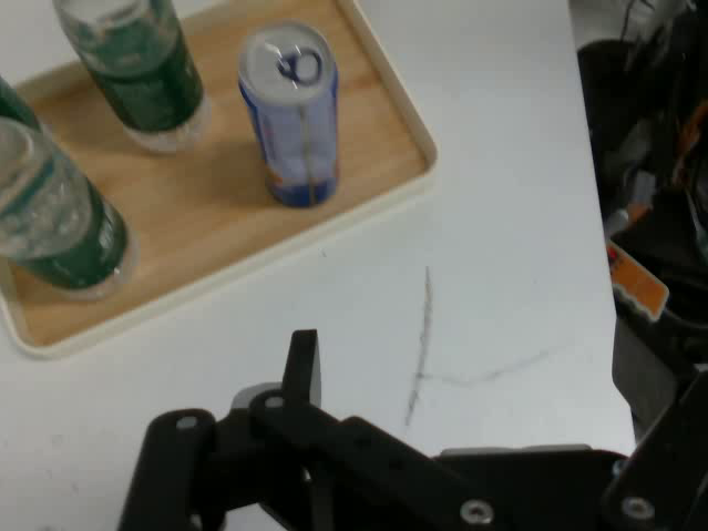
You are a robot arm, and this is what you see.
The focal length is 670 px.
<question>What's the distance from my viewpoint to the can at pixel [291, 112]? Reply in plain English.</question>
<answer>It's roughly 35.1cm from the lens.</answer>
<question>Quick one: depth of the bare tabletop at pixel [498, 222]? Reply in plain English.</question>
<answer>Around 47.5cm.</answer>
<question>Of the two, pixel [552, 406] and pixel [533, 20], which is closest to the camera? Reply in plain English.</question>
<answer>Pixel [552, 406], it seems.</answer>
<question>Range to the tray at pixel [377, 176]? Reply in plain English.</question>
<answer>About 48.5cm from the camera.</answer>
